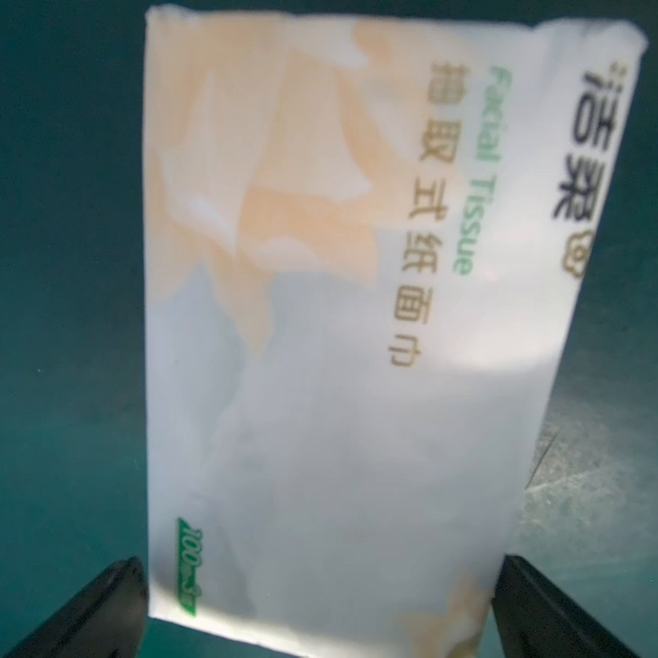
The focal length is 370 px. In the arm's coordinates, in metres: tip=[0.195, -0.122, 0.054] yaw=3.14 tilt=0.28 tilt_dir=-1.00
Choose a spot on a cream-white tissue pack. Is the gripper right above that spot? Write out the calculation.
Cream-white tissue pack: at (379, 165)
Spot straight below the gripper: (336, 462)
Gap right in the picture ~ 0.013 m
Gap up in the picture ~ 0.084 m
Picture right, in the arm's axes = (cos(yaw), sin(yaw)) = (cos(3.14), sin(3.14)) = (-1.000, 0.002)
Picture up, in the arm's axes = (-sin(yaw), cos(yaw)) = (-0.002, -1.000)
Move = gap right * picture right + gap up * picture up = 0.013 * (-1.000, 0.002) + 0.084 * (-0.002, -1.000) = (-0.013, -0.084) m
Goal = tip + move = (0.195, -0.122) + (-0.013, -0.084) = (0.182, -0.206) m
Length of the move = sqrt((-0.013)**2 + (-0.084)**2) = 0.085 m
Lined up (within 0.02 m)? 0.085 >= 0.02, so no
